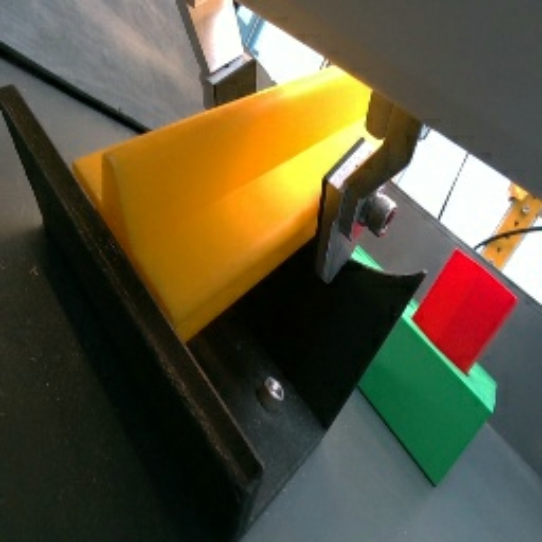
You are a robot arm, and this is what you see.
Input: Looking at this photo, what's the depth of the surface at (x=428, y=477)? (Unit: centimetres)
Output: 20
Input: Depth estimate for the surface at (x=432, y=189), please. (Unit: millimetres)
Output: 963
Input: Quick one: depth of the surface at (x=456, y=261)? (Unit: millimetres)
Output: 235
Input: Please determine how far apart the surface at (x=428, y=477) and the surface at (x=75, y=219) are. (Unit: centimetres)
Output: 22
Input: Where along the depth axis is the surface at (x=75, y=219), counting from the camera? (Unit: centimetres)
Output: 8
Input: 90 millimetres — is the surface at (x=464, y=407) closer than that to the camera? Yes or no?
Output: No
